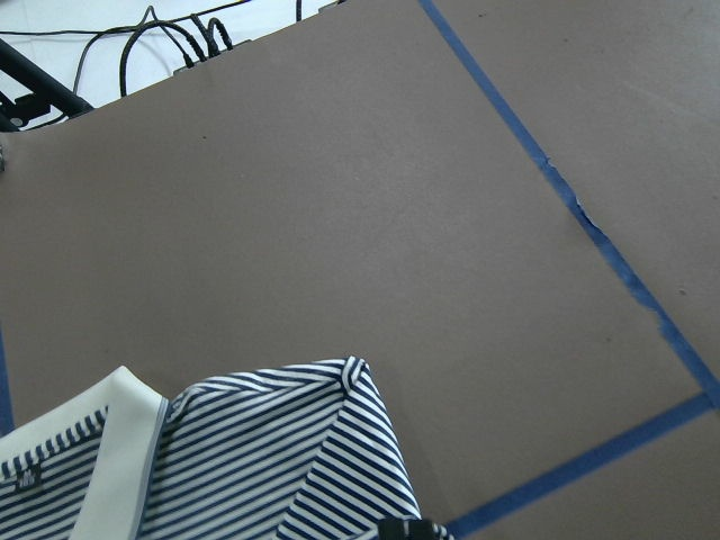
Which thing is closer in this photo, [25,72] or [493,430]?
[493,430]

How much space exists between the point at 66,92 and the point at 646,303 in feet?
1.849

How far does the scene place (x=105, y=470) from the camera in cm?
30.6

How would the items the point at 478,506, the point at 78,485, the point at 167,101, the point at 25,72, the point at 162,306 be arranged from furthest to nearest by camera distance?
1. the point at 25,72
2. the point at 167,101
3. the point at 162,306
4. the point at 78,485
5. the point at 478,506

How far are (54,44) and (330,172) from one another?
48.9 cm

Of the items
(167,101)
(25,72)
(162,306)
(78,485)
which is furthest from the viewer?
(25,72)

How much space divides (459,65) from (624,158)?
14.4 cm

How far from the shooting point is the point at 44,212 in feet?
1.326

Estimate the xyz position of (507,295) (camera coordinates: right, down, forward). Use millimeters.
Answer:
(93, 17, 329)

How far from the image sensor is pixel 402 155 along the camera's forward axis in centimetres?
38.3

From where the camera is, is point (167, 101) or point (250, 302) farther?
point (167, 101)

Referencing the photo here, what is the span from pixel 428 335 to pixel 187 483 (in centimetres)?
16.7

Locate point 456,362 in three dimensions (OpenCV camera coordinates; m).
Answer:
(0.058, 0.057, 0.316)

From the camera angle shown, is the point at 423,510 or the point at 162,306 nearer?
the point at 423,510

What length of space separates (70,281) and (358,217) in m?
0.213

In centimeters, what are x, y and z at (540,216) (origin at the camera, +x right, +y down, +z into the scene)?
(12.0, -3.5, 34.9)

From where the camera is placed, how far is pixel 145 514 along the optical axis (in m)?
0.298

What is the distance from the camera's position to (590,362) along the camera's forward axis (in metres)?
0.305

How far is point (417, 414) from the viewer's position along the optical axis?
307mm

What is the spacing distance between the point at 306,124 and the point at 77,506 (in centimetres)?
30.1

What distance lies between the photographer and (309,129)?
40.4cm

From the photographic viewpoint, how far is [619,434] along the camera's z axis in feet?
0.942

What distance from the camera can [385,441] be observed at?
286 mm
